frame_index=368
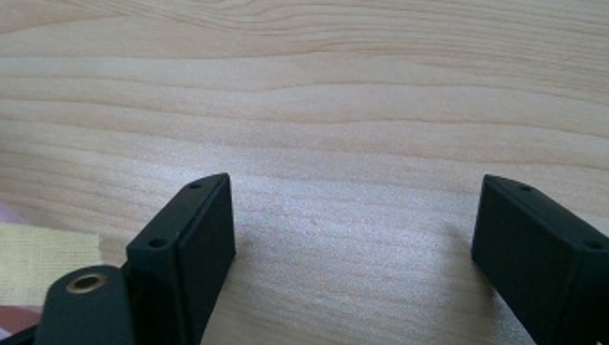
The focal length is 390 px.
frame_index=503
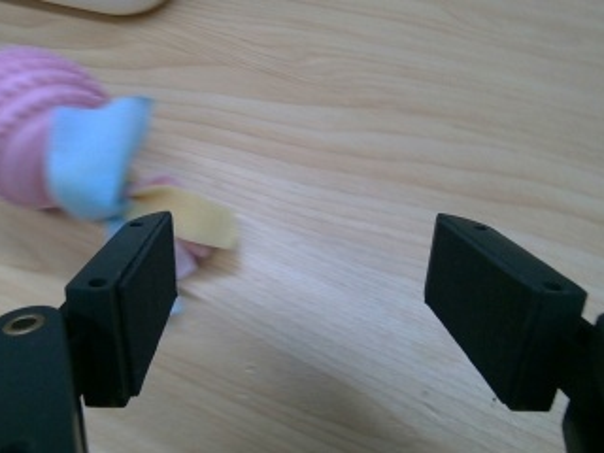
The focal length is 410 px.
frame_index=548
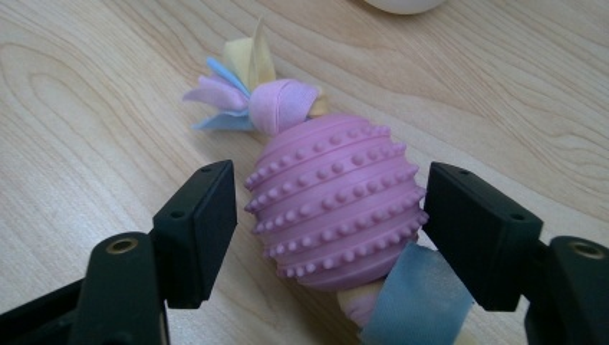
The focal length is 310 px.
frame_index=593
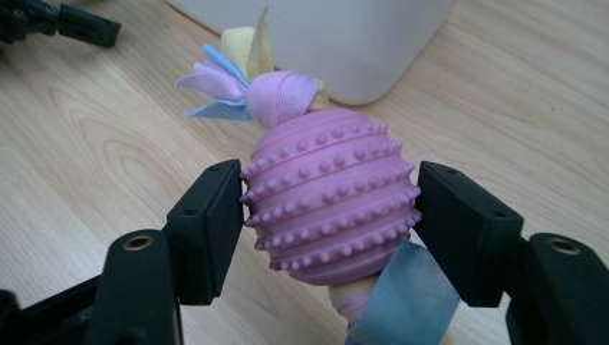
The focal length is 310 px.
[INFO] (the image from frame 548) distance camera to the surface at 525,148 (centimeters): 14.9
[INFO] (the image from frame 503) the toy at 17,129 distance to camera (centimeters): 11.8
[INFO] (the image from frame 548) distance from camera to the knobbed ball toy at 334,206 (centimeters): 7.3
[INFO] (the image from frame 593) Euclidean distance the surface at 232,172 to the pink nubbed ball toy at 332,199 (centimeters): 3.1
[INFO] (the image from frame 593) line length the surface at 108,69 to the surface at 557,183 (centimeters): 35.8
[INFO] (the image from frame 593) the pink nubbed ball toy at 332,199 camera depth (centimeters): 8.0
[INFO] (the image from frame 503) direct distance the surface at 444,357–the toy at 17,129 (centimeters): 15.5
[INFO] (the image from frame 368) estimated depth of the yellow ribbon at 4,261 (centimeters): 8.5
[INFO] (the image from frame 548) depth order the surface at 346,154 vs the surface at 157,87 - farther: surface at 157,87
